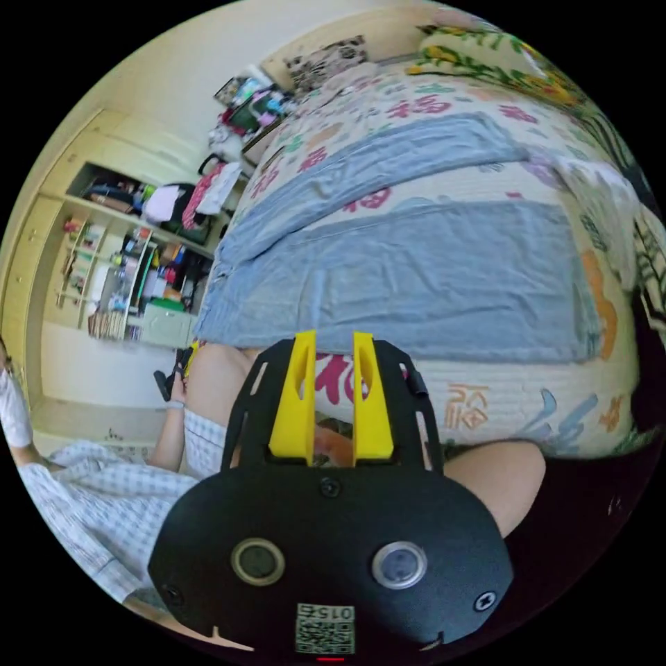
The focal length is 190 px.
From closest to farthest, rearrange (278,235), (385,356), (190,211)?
(385,356), (278,235), (190,211)

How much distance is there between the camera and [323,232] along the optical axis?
0.333 metres

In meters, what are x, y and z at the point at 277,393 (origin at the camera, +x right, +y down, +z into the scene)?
(-0.023, 0.024, 0.079)

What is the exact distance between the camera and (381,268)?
0.825 ft

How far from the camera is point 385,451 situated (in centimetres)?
5.8

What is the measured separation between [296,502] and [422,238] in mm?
288

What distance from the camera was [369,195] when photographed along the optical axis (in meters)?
0.292

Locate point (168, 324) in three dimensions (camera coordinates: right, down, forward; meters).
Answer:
(-1.836, -0.159, 1.758)

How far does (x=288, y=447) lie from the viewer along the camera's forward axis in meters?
0.060

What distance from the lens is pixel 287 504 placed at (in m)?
0.040

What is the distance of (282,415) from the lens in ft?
0.232

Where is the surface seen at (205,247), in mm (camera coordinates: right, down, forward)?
(-1529, -1117, 1958)

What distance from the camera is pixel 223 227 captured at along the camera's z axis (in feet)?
6.340

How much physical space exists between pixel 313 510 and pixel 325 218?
0.409m

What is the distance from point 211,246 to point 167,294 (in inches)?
32.05

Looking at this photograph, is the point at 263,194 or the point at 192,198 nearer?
the point at 263,194

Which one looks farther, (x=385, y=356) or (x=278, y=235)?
(x=278, y=235)

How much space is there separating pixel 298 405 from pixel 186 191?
2195 mm

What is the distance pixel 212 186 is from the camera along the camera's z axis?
1.065 meters

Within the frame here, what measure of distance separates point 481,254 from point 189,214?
71.63 inches

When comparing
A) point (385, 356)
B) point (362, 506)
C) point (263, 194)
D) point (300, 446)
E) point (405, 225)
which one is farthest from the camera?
point (263, 194)

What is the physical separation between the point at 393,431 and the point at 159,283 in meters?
2.814

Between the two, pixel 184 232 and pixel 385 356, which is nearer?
pixel 385 356
